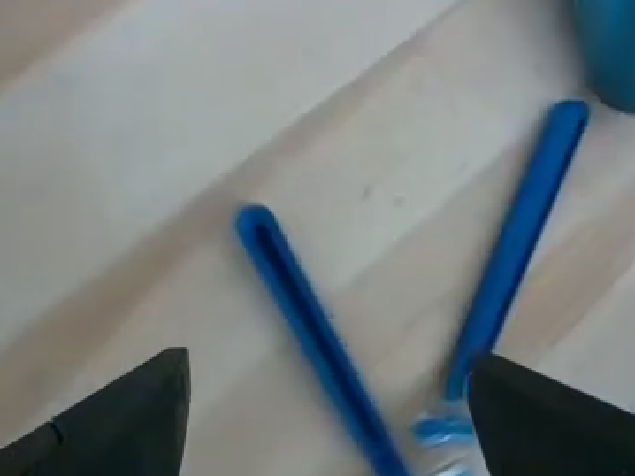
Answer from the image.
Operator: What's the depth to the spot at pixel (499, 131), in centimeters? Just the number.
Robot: 18.7
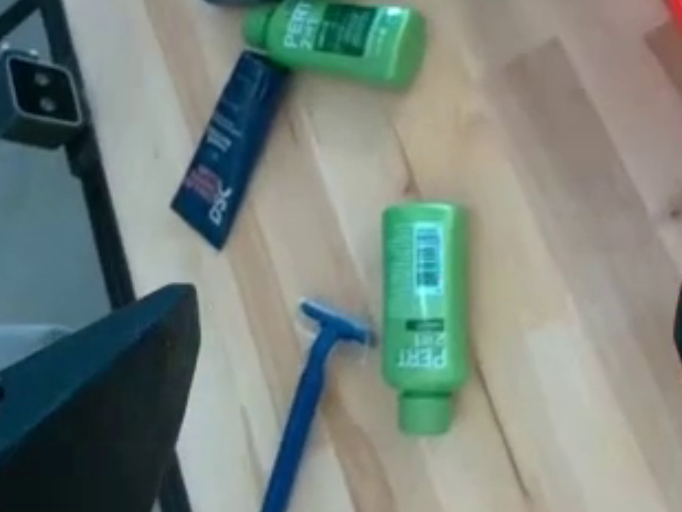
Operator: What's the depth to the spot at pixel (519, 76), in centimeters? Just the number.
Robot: 31.5
